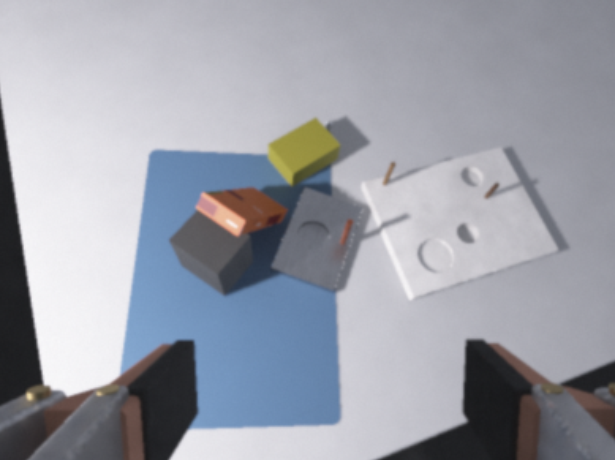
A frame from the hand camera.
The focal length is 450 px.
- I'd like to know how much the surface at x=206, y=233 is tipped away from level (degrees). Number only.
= 0
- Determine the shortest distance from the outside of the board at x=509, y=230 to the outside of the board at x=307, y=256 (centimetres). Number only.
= 1.2
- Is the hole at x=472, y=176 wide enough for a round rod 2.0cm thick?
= yes
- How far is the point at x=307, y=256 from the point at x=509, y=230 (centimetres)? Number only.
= 25.5
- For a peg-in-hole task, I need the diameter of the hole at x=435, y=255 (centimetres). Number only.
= 4.4
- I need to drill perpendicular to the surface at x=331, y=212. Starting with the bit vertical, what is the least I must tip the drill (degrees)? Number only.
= 0
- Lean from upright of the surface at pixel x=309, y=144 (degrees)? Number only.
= 90
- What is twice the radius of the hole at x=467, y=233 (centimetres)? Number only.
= 2.8
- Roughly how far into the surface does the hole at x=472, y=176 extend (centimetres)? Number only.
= 0.9
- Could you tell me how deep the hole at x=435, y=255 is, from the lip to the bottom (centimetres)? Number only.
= 0.5
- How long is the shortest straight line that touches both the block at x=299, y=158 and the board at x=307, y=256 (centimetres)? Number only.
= 1.3
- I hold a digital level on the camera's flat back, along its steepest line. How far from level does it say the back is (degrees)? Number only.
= 26
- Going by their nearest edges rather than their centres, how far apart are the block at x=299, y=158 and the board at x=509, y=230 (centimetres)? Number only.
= 4.9
